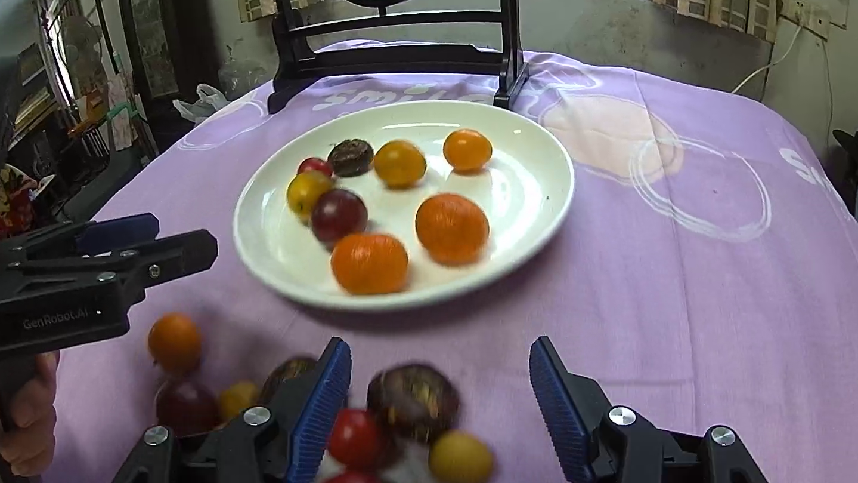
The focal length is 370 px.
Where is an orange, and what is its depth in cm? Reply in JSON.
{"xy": [451, 222], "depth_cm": 20.7}
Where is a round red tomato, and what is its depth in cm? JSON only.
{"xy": [358, 443], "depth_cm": 13.6}
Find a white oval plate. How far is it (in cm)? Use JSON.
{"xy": [523, 187], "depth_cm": 27.2}
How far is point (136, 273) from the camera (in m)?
0.099
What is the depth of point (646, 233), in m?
0.235
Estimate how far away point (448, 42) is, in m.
0.985
